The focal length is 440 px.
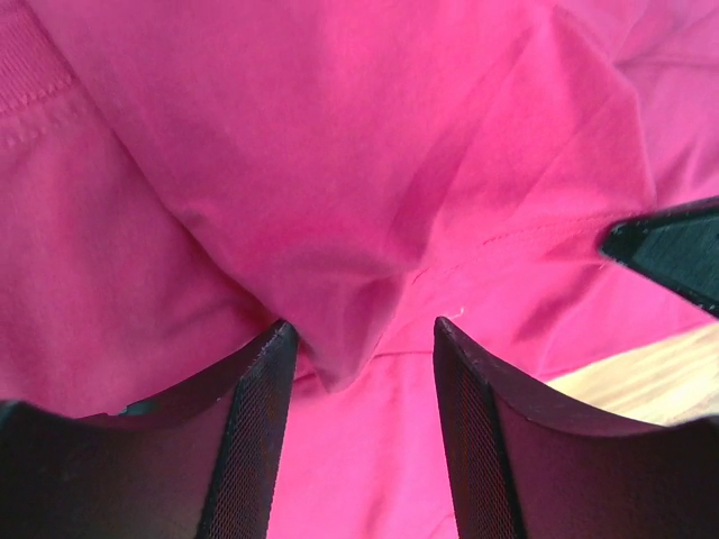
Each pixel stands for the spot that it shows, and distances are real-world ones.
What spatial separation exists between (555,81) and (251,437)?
0.164m

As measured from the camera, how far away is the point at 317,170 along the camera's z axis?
14.3 cm

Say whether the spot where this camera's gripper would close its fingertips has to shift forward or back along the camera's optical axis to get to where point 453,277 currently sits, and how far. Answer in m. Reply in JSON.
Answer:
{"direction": "forward", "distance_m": 0.039}

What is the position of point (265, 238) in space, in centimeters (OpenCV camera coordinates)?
(-3.2, -1.1, 13.8)

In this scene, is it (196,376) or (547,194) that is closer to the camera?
(196,376)

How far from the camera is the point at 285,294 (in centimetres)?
14.1

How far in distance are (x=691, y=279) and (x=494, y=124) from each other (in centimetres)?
8.8

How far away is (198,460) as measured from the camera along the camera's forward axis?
6.5 centimetres

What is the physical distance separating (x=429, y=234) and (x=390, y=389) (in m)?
0.075

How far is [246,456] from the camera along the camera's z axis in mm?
91

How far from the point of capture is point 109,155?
113mm

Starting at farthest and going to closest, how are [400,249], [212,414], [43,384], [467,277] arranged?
[467,277] → [400,249] → [43,384] → [212,414]

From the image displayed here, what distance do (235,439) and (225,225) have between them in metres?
0.068

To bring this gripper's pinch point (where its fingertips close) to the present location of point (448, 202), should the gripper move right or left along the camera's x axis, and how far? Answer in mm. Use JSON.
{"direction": "right", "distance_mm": 31}

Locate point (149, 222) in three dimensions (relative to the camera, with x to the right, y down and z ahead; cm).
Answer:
(-6.1, -1.4, 12.3)

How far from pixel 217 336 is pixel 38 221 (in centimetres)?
5.7

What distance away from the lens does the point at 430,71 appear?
0.155 metres

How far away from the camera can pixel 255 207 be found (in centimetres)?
13.5

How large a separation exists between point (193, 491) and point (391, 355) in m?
0.130

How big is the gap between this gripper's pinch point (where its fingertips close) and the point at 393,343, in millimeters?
41

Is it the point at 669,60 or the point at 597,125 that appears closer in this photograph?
the point at 597,125

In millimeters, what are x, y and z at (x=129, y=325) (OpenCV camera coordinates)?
(-69, 15, 127)

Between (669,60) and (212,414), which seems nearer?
(212,414)

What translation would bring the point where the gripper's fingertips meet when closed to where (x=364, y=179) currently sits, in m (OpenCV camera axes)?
(0.000, -0.053, 0.004)

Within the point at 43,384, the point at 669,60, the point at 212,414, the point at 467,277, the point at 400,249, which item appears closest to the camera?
the point at 212,414

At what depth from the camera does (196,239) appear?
13.1cm

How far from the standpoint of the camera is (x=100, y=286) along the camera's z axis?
4.76 inches
